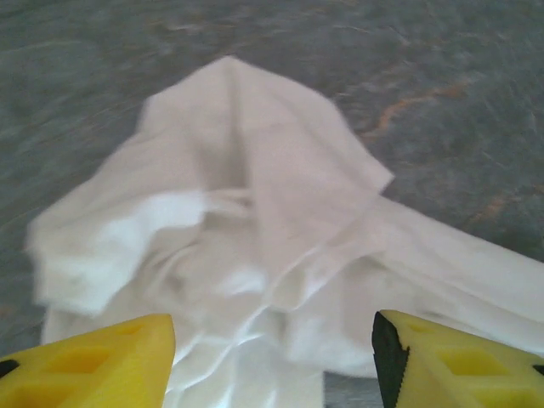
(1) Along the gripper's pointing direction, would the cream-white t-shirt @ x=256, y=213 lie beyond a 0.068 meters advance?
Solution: Yes
